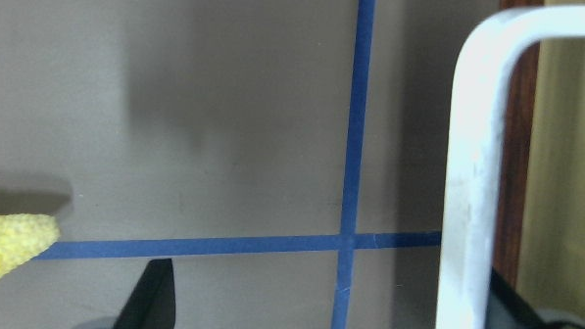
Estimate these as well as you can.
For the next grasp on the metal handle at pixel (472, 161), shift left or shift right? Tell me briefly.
The metal handle at pixel (472, 161) is positioned to the gripper's right.

